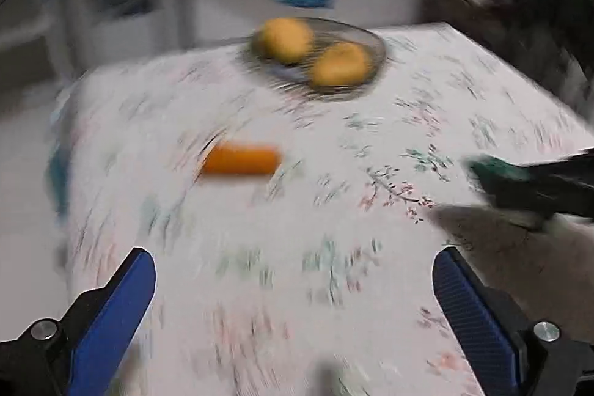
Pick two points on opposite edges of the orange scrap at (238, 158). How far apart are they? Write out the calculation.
Real size ≈ 5.0 cm
Endpoints: (205, 158), (280, 159)
Size in pixels = √((280 − 205)² + (159 − 158)²) = 75 px
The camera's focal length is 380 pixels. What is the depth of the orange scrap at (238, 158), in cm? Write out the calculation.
Distance from the camera = focal length × real size ÷ size in pixels = 380 × 5.0 ÷ 75 = 25.3 cm
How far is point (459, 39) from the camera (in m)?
0.468
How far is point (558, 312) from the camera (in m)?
0.173
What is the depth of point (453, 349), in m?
0.163
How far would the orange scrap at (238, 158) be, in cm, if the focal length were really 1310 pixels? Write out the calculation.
Distance from the camera = focal length × real size ÷ size in pixels = 1310 × 5.0 ÷ 75 = 87.3 cm
